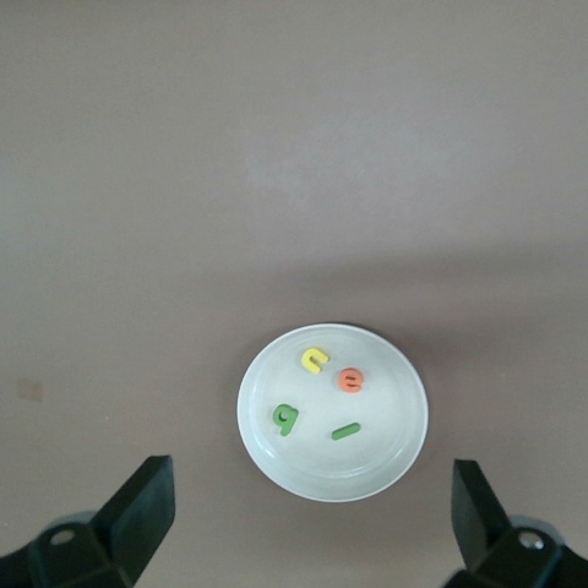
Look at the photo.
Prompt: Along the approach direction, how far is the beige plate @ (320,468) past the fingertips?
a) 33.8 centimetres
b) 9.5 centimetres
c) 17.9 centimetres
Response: a

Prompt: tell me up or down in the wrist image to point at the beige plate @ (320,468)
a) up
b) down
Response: b

